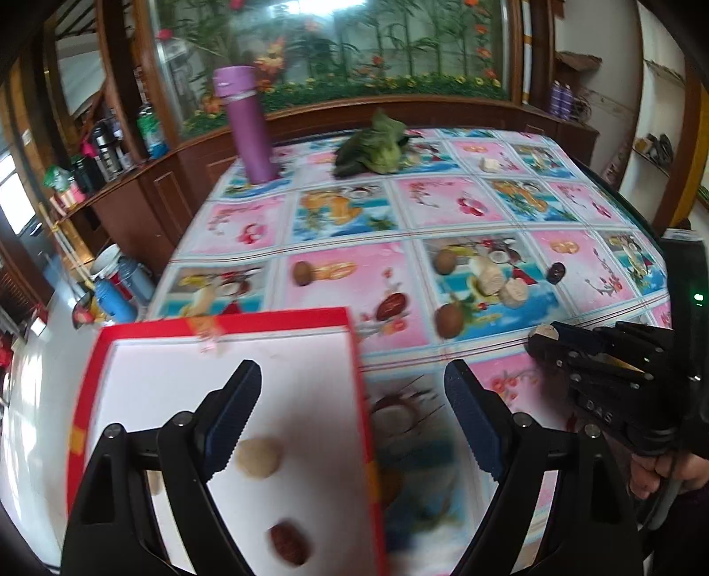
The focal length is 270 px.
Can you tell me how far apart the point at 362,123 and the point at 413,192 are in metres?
0.943

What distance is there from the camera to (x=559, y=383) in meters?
0.162

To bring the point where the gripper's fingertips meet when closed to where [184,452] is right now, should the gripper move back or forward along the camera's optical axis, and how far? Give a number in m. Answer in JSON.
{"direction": "back", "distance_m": 0.076}

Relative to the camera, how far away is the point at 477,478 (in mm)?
132

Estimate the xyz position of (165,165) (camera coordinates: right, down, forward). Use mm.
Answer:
(-913, -625, 1003)

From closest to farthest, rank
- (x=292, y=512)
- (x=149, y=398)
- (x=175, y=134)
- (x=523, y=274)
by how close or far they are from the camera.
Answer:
(x=292, y=512), (x=149, y=398), (x=523, y=274), (x=175, y=134)

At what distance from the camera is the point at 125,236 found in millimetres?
1119

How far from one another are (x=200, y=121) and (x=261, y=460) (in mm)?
1428

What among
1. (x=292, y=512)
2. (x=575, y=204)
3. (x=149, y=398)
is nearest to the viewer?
(x=292, y=512)

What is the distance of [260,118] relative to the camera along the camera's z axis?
0.363m

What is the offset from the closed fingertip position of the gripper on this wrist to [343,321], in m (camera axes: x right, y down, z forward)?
(-0.006, -0.012, 0.077)

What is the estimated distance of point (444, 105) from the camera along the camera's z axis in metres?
1.007

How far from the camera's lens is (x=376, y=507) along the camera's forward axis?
111mm

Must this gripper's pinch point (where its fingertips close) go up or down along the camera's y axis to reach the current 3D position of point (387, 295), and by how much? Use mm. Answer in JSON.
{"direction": "up", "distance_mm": 32}

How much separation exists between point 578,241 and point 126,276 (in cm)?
174.2

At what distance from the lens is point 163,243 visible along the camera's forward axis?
1.217 metres

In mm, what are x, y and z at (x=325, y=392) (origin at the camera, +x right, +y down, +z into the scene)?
(-19, 71, 184)

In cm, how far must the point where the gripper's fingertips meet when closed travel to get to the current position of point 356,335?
8.8

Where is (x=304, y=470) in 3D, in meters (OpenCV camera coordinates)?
(-0.030, 0.114, 0.146)

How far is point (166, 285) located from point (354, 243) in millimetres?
227

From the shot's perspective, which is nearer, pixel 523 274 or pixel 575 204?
pixel 523 274

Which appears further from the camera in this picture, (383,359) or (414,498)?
(383,359)

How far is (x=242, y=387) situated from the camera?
91 mm

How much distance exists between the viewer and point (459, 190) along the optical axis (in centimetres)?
35.1

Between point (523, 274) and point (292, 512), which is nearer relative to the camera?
point (292, 512)

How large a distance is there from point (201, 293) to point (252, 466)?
19.5 cm

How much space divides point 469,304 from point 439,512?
0.560 feet
